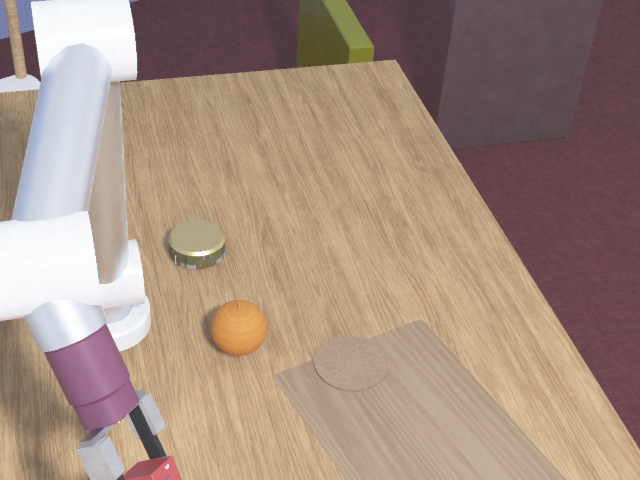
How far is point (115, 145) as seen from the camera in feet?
3.681

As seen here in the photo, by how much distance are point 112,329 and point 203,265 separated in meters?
0.197

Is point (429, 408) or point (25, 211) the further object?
point (429, 408)

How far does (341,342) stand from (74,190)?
57.1cm

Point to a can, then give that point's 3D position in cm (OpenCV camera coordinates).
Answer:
(196, 244), at (-18.3, 0.7, 148.9)

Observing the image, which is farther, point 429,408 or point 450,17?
point 450,17

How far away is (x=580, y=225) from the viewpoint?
9.739ft

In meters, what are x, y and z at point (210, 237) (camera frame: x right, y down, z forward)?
(-0.164, -0.004, 1.504)

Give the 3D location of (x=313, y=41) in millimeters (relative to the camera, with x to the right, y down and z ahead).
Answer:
(-19, -582, 2953)

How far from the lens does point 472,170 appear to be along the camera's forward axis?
10.342ft

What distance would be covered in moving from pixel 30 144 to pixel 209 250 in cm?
56.1

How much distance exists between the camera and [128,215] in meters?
1.588

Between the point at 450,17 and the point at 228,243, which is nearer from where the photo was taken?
the point at 228,243

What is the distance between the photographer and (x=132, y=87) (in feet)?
6.166

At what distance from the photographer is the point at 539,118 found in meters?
3.244

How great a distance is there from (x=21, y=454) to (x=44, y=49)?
51.7 cm

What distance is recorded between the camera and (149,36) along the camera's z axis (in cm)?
368.5

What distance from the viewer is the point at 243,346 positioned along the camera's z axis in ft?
4.368
